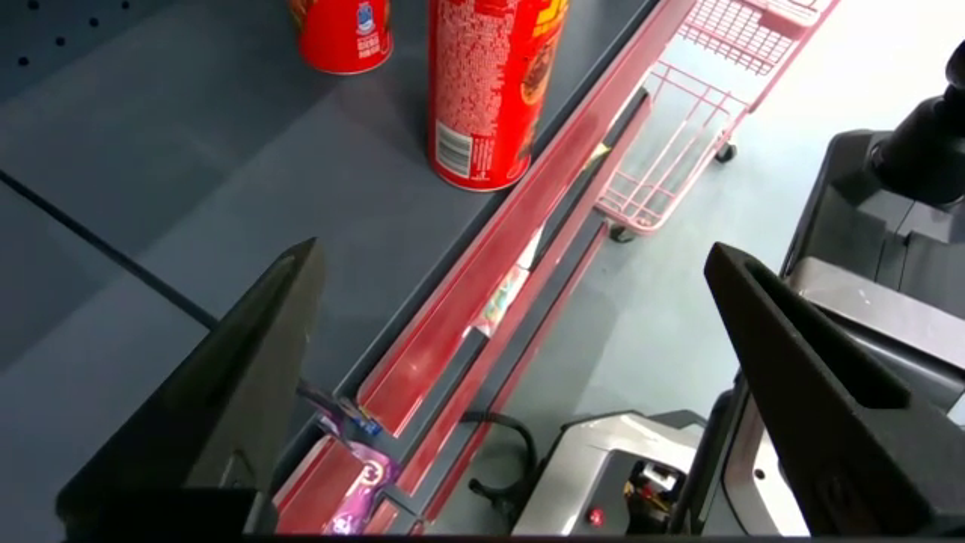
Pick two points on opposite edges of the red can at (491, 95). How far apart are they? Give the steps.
Real span ~ 6.1 cm
Edge pixels: (432, 94), (544, 96)
Apparent span = sqrt((544 - 432)**2 + (96 - 94)**2) = 112 px
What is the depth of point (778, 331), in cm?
9.9
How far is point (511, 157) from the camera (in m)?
0.29
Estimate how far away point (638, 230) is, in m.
1.46
